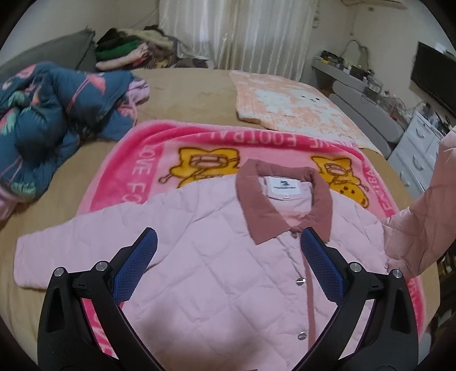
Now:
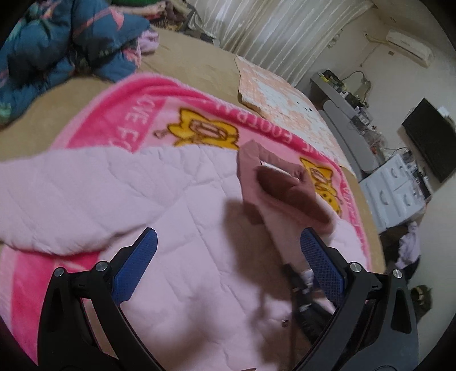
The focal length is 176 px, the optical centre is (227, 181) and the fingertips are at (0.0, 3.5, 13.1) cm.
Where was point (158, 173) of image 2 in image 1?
[162, 217]
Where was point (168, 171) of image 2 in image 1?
[171, 213]
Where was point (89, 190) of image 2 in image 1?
[110, 243]
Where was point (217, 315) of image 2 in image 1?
[227, 332]
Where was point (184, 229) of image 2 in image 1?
[189, 262]
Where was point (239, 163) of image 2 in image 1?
[238, 187]
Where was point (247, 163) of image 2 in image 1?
[244, 185]
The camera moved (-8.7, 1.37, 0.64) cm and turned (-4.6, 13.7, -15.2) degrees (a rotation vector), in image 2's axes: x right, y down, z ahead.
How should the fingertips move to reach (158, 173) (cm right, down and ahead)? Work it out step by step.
Same point in image 1: (162, 217)
Lens distortion: small
With the camera's turn undone = (162, 217) rotated by (4.6, -13.7, 15.2) degrees = (103, 180)
Shift in x = 103 − 158 = -55 px
Pixels from centre = 103 − 227 = -124 px
Depth = (focal length × move right − pixels from centre × move ahead) / shift = (176 × (-8.7) − (-124) × 0.64) / (-55) = (-1531.2 − (-79.36)) / (-55) = -1451.84 / (-55) = 26.4 cm
Right of the camera ≈ -11.0 cm
Down from the camera ≈ -1.4 cm
From the fingertips = (right, down, depth) − fingertips = (-11.0, -1.4, 26.4) − (0.0, 3.5, 13.1) = (-11.0, -4.9, 13.3) cm
Would the fingertips close on that exact spot? no
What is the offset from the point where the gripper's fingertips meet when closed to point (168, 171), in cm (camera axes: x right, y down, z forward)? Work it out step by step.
Same point in image 1: (171, 213)
Lens distortion: small
With the camera's turn undone = (171, 213) rotated by (4.6, -13.7, 15.2) degrees = (115, 178)
Shift in x = 115 − 168 = -53 px
Pixels from centre = 115 − 227 = -112 px
Depth = (focal length × move right − pixels from centre × move ahead) / shift = (176 × (-8.7) − (-112) × 0.64) / (-53) = (-1531.2 − (-71.68)) / (-53) = -1459.52 / (-53) = 27.5 cm
Right of the camera ≈ -9.6 cm
Down from the camera ≈ -1.8 cm
From the fingertips = (right, down, depth) − fingertips = (-9.6, -1.8, 27.5) − (0.0, 3.5, 13.1) = (-9.6, -5.3, 14.4) cm
Would the fingertips close on that exact spot? no
